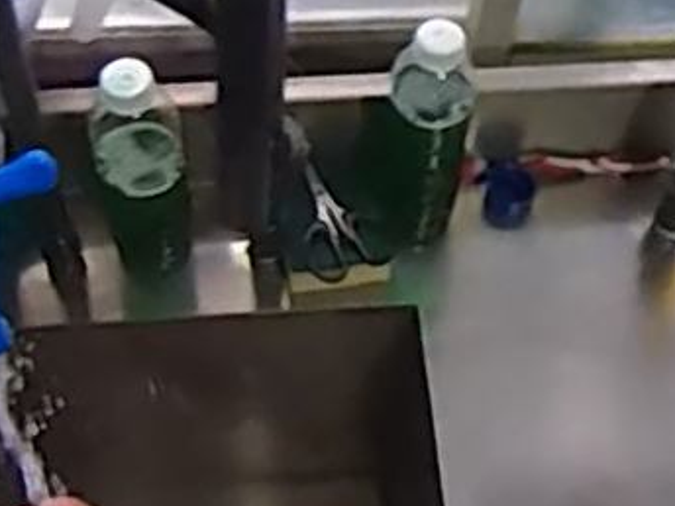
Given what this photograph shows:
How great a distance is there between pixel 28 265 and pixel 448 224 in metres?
0.319

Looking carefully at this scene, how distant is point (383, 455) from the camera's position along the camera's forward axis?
3.917 ft

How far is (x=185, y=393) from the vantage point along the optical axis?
117.3 cm

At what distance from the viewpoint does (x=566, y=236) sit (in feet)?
3.176

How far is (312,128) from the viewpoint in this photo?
0.891 m

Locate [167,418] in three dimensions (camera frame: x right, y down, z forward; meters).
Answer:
(-0.157, 0.154, 1.156)

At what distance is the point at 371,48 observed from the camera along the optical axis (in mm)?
992

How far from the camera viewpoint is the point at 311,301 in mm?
907

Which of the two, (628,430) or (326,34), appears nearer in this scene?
(628,430)

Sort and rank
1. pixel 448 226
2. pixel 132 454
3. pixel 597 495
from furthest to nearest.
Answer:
1. pixel 132 454
2. pixel 448 226
3. pixel 597 495

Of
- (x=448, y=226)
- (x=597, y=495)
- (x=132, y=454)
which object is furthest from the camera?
(x=132, y=454)

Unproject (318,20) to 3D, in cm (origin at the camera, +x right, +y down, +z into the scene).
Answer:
(-1.5, -18.6, 98.4)

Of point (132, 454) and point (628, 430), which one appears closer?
point (628, 430)

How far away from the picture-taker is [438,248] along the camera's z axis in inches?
36.79

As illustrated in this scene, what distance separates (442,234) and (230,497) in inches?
14.81

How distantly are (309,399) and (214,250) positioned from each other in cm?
30.0

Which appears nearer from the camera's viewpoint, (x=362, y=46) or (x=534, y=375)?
(x=534, y=375)

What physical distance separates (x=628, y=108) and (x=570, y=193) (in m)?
0.097

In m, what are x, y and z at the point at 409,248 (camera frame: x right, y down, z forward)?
(0.053, -0.004, 0.914)

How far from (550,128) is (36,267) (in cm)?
40.1

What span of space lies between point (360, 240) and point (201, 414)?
1.136 feet

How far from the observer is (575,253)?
96.0 centimetres

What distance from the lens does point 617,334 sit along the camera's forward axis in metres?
0.924
